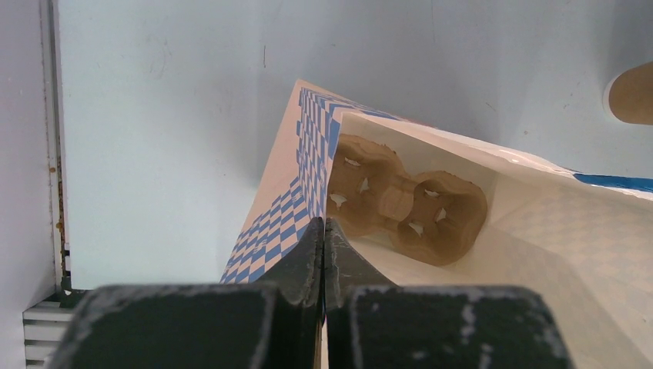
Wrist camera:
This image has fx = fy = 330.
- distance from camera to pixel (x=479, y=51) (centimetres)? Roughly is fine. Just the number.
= 40
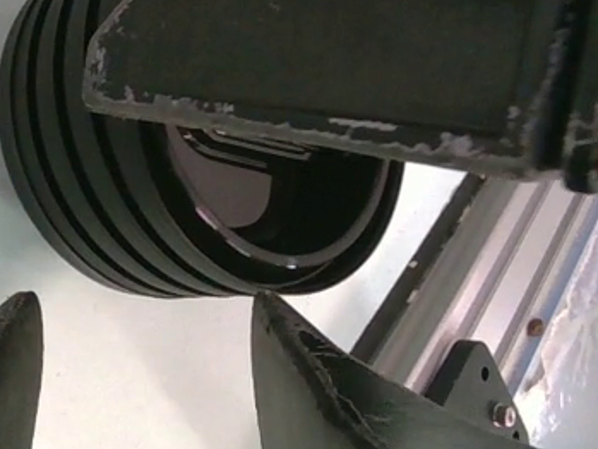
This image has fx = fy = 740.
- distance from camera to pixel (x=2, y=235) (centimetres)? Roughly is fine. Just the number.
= 17
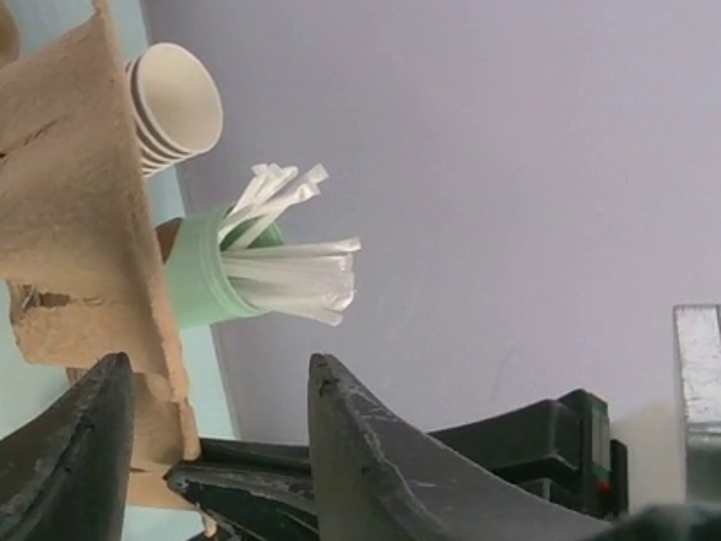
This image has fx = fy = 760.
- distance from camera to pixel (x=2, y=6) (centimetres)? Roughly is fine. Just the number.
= 59
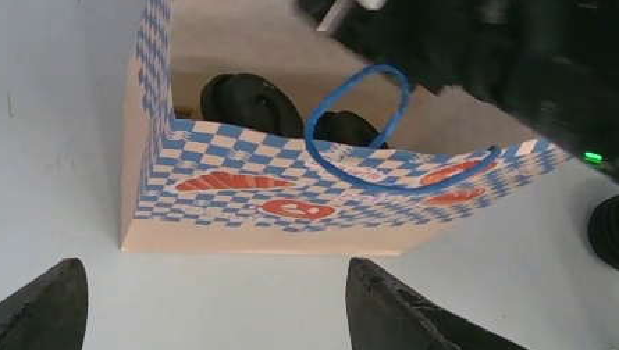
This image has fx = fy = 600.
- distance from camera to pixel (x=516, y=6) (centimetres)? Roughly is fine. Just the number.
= 22
